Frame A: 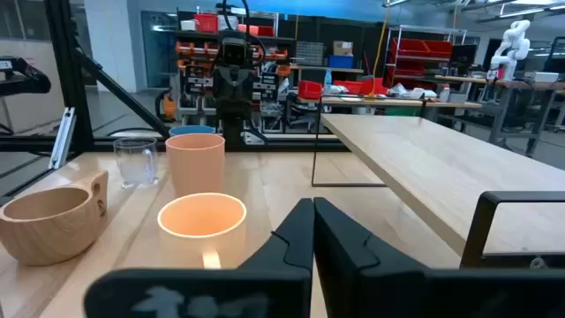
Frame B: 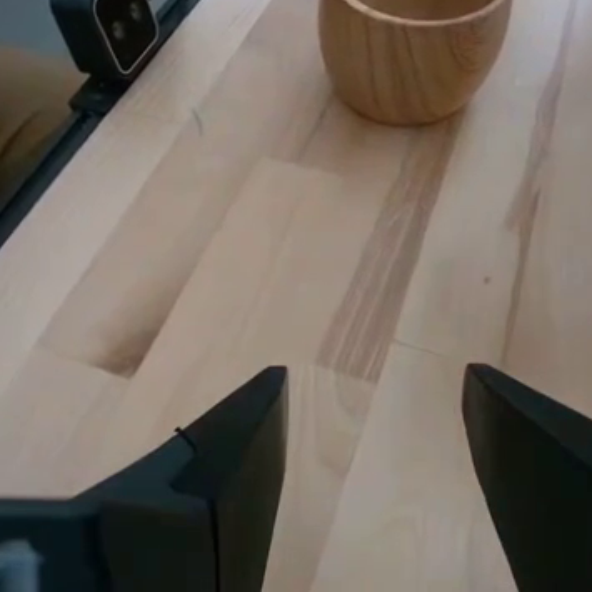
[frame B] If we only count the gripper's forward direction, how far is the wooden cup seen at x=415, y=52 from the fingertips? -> 0.169 meters.
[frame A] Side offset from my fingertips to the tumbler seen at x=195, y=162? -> 0.120 meters to the left.
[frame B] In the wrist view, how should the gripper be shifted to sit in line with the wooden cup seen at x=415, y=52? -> 0.031 meters to the right, 0.073 meters up.
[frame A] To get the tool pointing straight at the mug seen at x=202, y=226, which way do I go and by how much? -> 0.103 meters to the left, 0.127 meters down.
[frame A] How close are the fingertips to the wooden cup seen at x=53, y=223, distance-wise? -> 0.334 meters.
